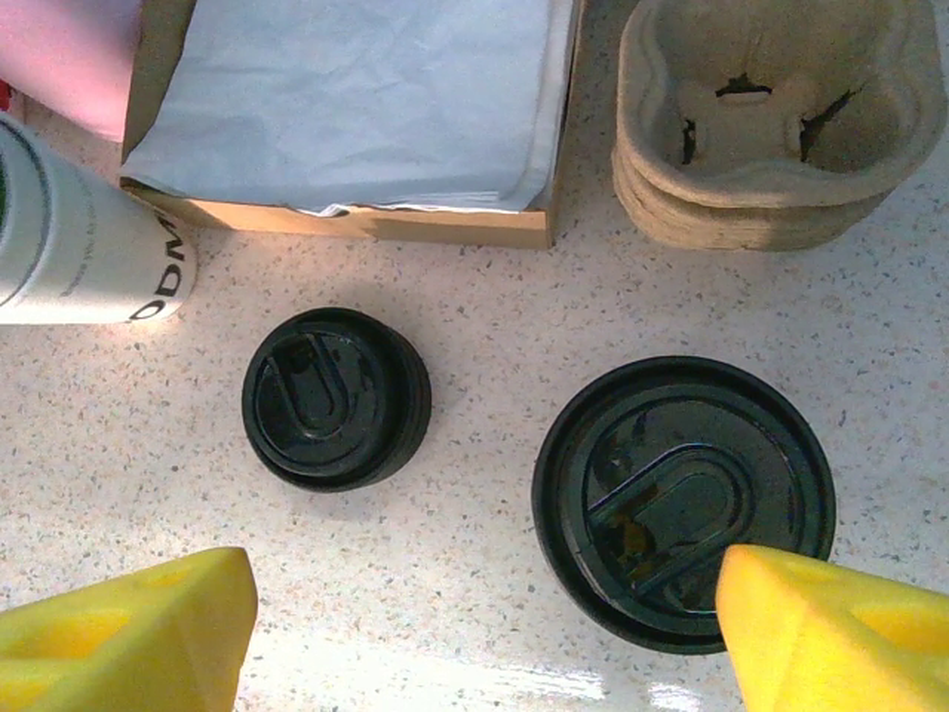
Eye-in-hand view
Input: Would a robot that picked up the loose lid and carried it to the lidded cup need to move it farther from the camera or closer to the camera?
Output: Closer.
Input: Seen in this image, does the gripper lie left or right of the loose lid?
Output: Right.
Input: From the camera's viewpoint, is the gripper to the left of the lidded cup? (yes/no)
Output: Yes.
